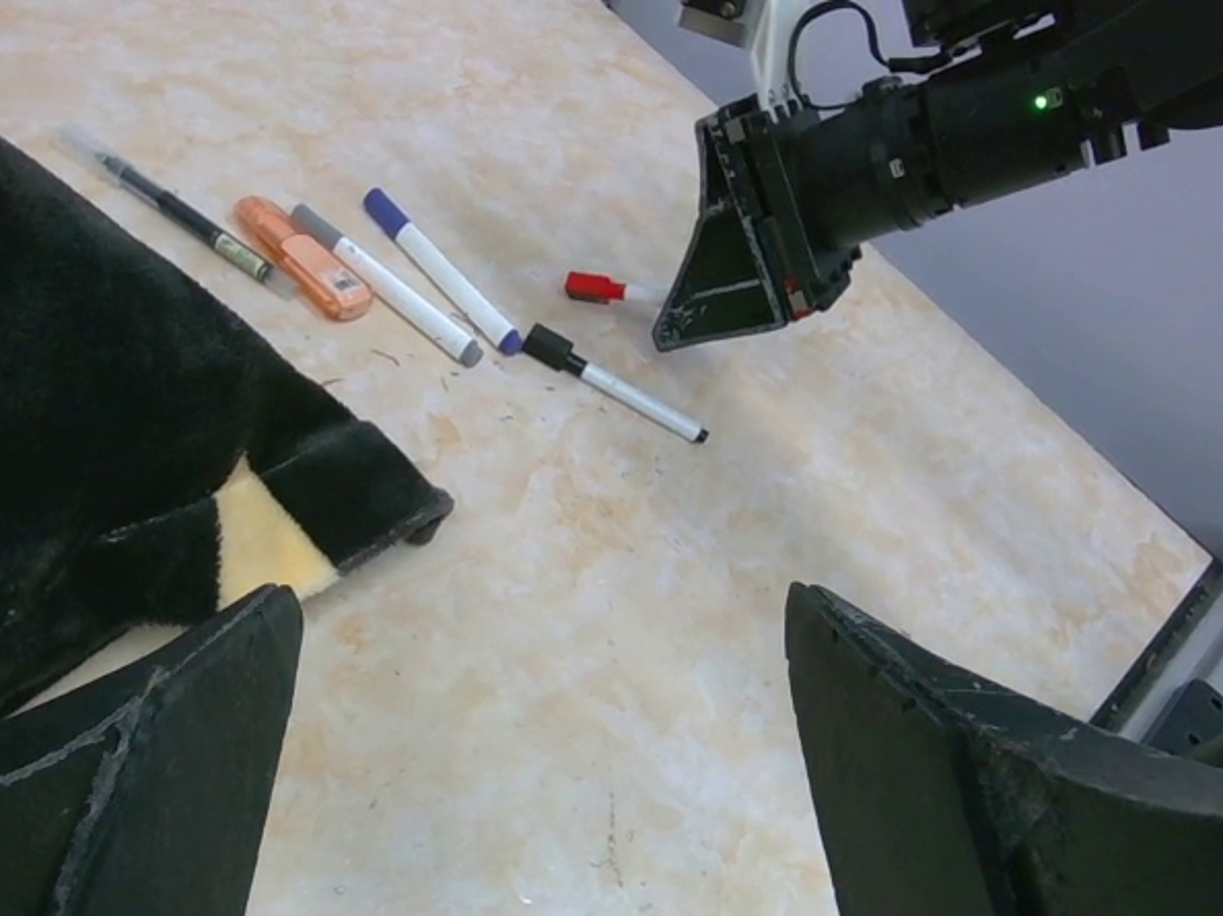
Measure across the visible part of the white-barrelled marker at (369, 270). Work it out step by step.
True size ≈ 12.1 cm
Opposite edges: (295, 210), (478, 360)
Size in the image = √((478 − 295)² + (360 − 210)²) = 237 px
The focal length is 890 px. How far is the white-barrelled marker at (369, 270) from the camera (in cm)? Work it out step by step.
Depth = focal length × true size / size in the image = 890 × 12.1 / 237 = 45.4 cm
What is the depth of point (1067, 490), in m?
0.554
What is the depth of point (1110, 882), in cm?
6.4
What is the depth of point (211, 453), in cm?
26.0
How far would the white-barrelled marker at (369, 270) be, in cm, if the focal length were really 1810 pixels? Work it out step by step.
Depth = focal length × true size / size in the image = 1810 × 12.1 / 237 = 92.4 cm
